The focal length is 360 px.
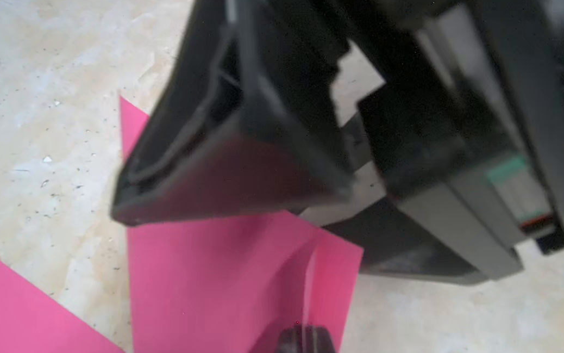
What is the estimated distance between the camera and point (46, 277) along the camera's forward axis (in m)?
0.187

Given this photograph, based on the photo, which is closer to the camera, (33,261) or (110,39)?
(33,261)

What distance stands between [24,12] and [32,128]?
137 millimetres

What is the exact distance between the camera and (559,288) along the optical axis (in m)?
0.152

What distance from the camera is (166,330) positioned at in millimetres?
156

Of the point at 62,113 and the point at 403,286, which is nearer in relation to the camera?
the point at 403,286

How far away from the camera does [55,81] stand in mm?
260

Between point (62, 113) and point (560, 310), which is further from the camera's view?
point (62, 113)

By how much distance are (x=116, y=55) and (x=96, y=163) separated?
0.298 feet

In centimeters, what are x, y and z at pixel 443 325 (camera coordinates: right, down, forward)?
(6.8, 5.7, 15.2)

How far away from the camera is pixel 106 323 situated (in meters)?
0.172

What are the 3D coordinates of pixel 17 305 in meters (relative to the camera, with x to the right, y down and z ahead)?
(-0.120, 0.054, 0.182)

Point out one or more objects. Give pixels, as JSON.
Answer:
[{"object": "held pink paper", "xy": [211, 291]}]

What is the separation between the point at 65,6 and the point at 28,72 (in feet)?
0.248

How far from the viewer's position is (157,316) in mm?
160

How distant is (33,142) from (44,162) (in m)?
0.020

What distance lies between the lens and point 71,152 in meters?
0.225

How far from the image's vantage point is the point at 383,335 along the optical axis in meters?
0.154
